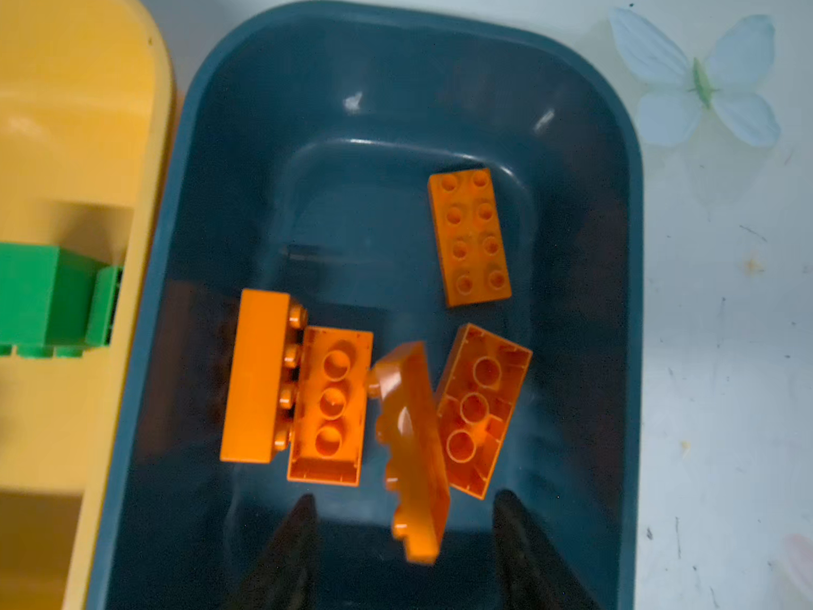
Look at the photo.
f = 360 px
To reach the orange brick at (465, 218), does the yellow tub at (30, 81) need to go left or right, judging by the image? right
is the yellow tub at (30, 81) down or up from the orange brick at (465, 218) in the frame up
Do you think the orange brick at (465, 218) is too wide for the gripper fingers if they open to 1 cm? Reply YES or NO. YES
